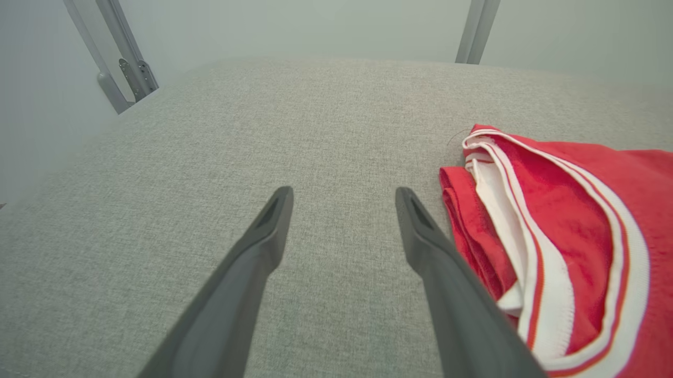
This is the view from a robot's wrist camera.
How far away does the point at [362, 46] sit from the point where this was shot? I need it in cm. 67.9 centimetres
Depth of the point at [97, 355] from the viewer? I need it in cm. 12.7 centimetres
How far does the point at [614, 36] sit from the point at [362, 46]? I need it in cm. 62.3 centimetres
